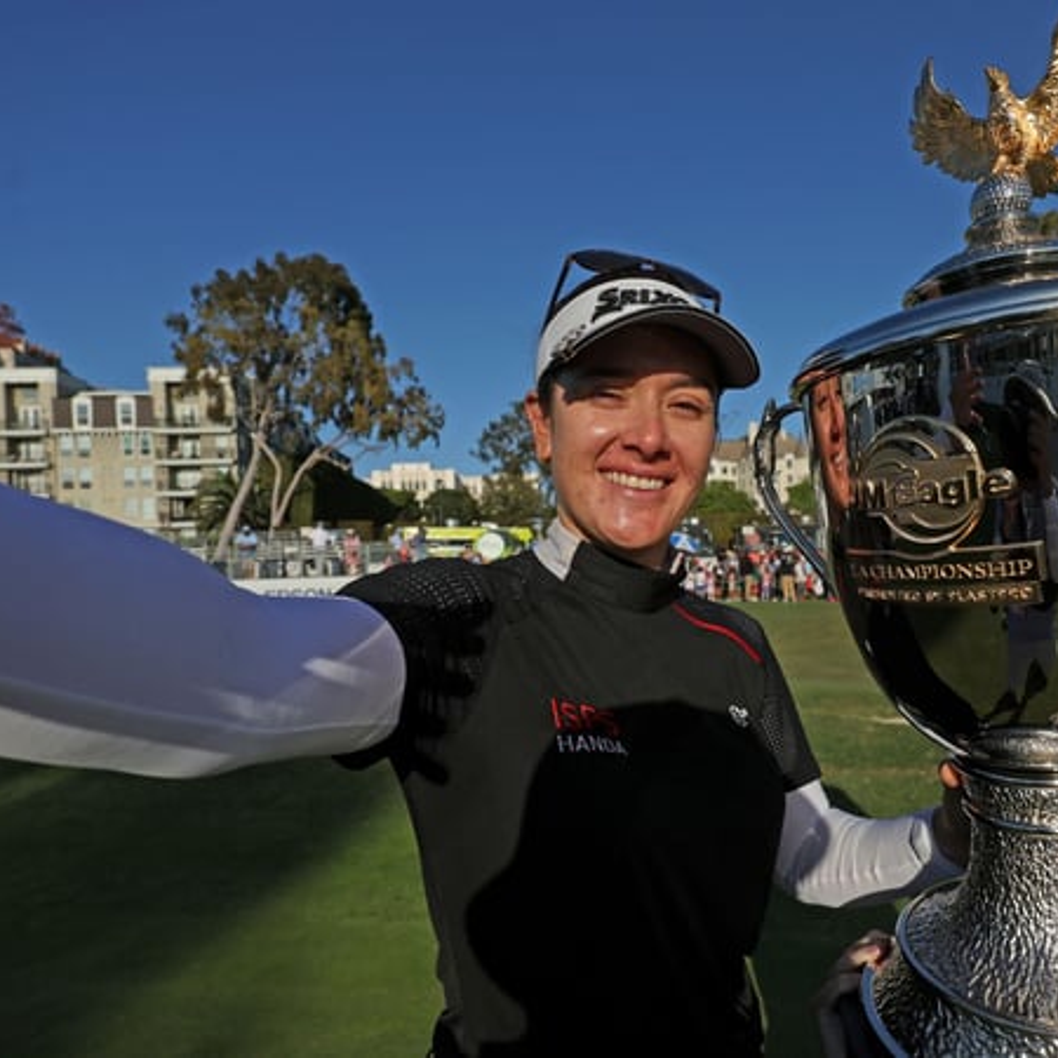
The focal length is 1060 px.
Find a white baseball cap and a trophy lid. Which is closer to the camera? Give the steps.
White baseball cap: at (640, 304), depth ≈ 90.7 cm
Trophy lid: at (1042, 302), depth ≈ 75.5 cm
Depths: 75.5 < 90.7
Closer to the camera: trophy lid
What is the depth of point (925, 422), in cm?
80.3
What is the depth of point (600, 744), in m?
0.893
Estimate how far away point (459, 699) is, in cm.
85.0
